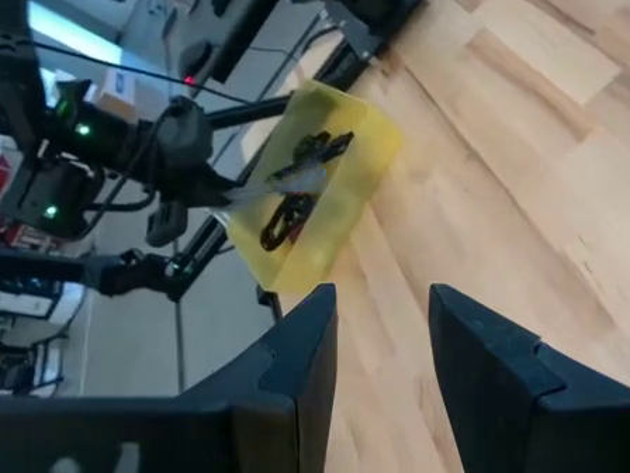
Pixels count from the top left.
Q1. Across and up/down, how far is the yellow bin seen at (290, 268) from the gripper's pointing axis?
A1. left: 7.7 cm / down: 18.9 cm

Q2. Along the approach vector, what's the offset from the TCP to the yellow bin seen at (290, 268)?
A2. approx. 40.1 cm

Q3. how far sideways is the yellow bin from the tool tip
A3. left: 7.7 cm

